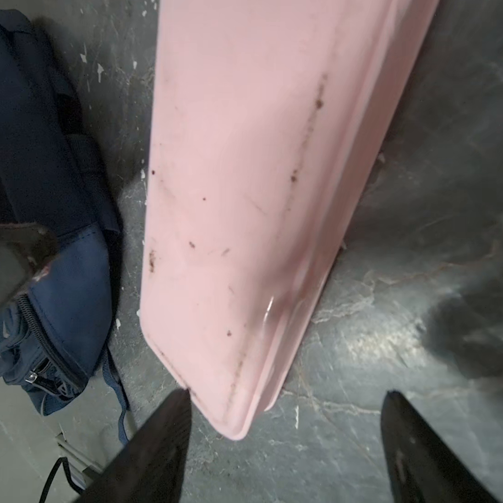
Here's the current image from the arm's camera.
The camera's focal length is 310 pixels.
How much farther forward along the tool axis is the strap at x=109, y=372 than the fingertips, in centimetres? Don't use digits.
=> Sixteen centimetres
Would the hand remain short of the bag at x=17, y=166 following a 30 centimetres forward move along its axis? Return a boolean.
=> False
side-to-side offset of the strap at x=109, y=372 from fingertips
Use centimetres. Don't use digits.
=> Eighteen centimetres to the left
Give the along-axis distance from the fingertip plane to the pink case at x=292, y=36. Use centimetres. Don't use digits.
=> Three centimetres
